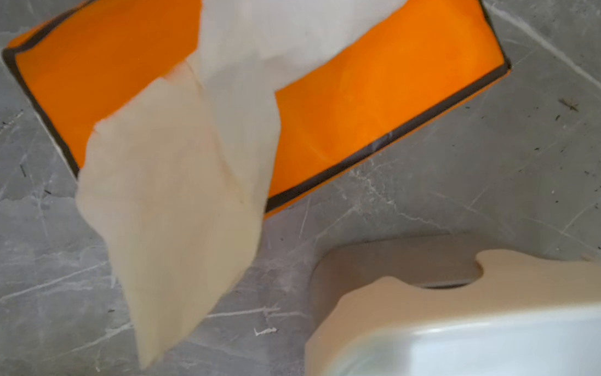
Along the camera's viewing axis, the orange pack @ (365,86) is 12.6cm out.
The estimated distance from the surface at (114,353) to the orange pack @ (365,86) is 19.8cm.
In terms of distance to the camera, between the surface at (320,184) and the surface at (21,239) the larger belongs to the surface at (21,239).
